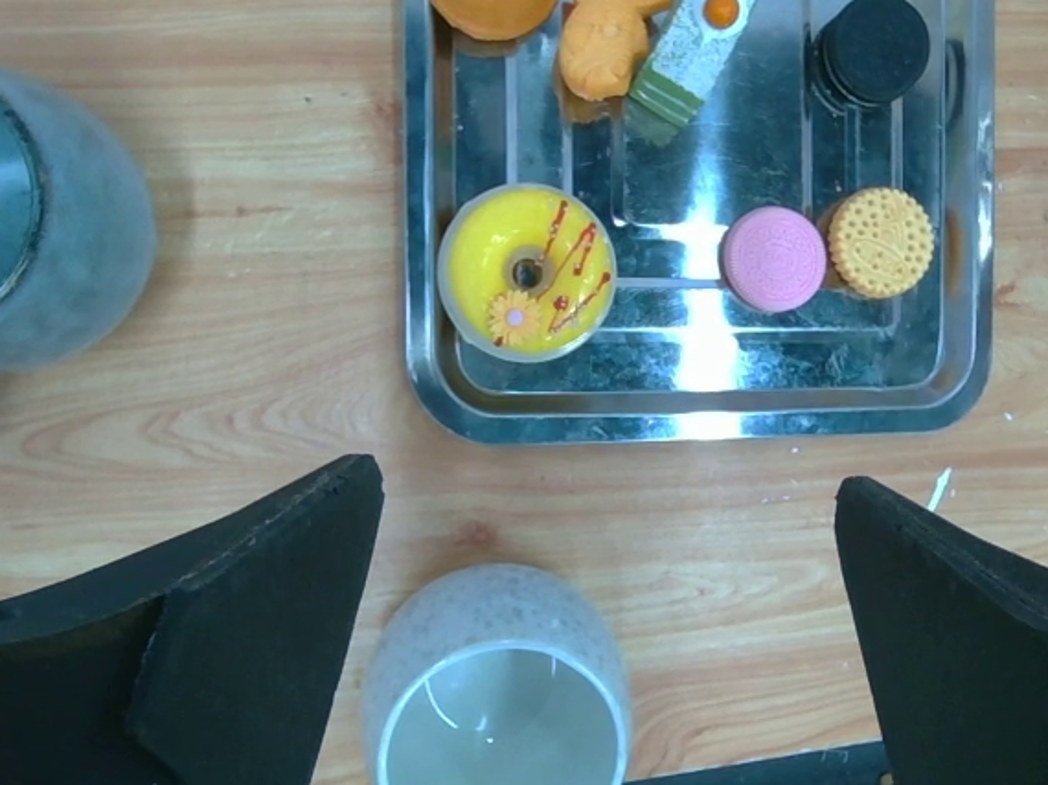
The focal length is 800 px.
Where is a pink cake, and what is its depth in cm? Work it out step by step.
Location: (771, 252)
Edges: (774, 206), (774, 311)
Size in pixels = 311 − 206 = 105 px
Real size ≈ 4.5 cm
Distance from the camera = focal length × real size / size in pixels = 800 × 4.5 / 105 = 34.3 cm
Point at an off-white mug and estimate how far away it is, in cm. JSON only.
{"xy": [495, 684], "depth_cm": 32.8}
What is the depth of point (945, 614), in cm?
9.9
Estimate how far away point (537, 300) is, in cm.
29.9
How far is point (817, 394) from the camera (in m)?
0.35
